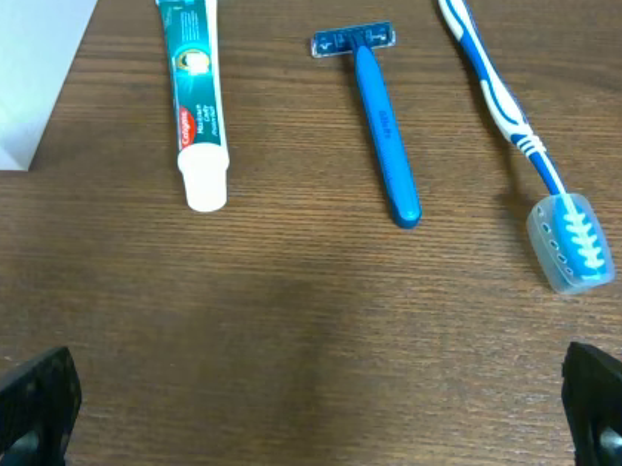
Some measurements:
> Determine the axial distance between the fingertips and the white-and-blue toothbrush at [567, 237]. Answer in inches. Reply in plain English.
Along where the gripper points, the separation between its tips and the white-and-blue toothbrush at [567, 237] is 3.2 inches.
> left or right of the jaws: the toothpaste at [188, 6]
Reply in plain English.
With respect to the fingers, the toothpaste at [188, 6] is located on the left.
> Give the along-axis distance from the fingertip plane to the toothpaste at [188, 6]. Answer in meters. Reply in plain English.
Counting only the direction the gripper points, the toothpaste at [188, 6] is ahead of the jaw tips by 0.211 meters.
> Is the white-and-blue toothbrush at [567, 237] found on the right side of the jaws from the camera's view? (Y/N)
Y
